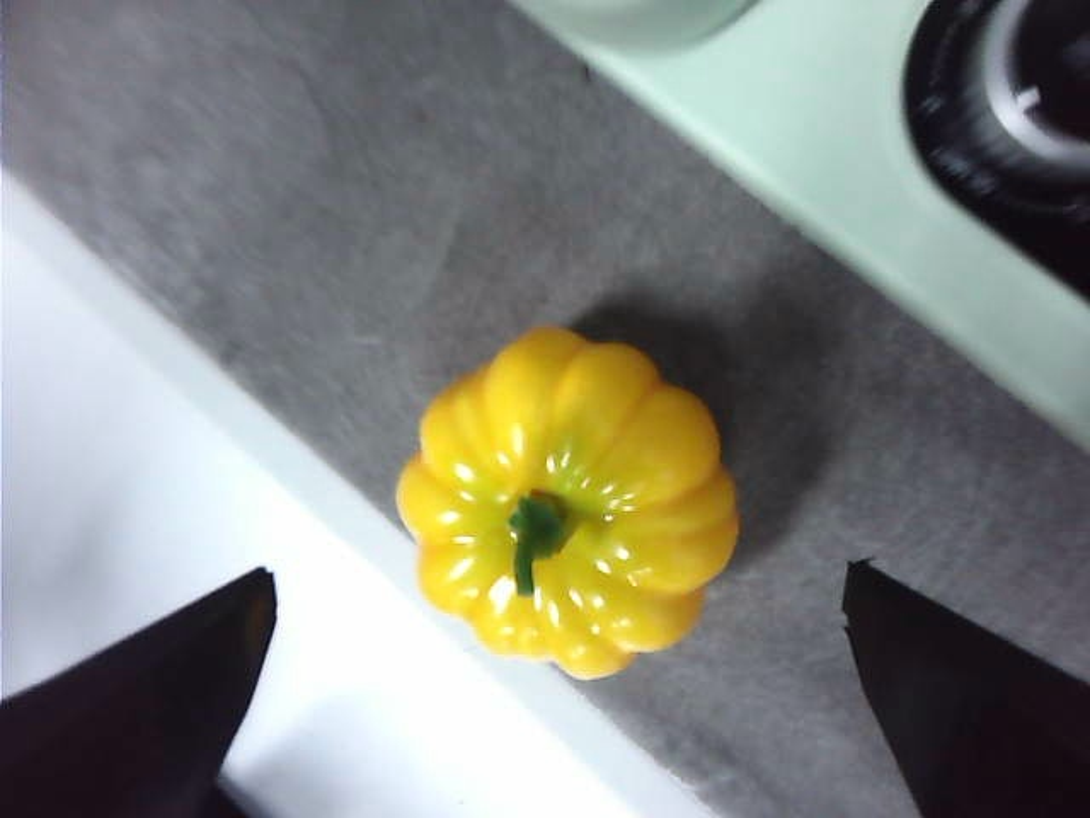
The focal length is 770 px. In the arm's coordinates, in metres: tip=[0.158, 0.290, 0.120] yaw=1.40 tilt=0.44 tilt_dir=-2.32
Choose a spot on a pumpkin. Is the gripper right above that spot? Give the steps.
Pumpkin: pixel (566, 501)
Going straight down, the gripper lands at: (639, 519)
Offset right in the image ~ -0.017 m
Offset up in the image ~ 0.002 m
Image right, in the arm's axes = (cos(yaw), sin(yaw)) = (cos(1.40), sin(1.40)) = (0.170, 0.985)
Image up, in the arm's axes = (-sin(yaw), cos(yaw)) = (-0.985, 0.170)
Move = offset right * image right + offset up * image up = -0.017 * (0.170, 0.985) + 0.002 * (-0.985, 0.170) = (-0.005, -0.016) m
New position = tip + move = (0.158, 0.290) + (-0.005, -0.016) = (0.153, 0.274) m
Length of the move = sqrt((-0.005)**2 + (-0.016)**2) = 0.017 m
Lined up (within 0.02 m)? 0.017 < 0.02, so yes
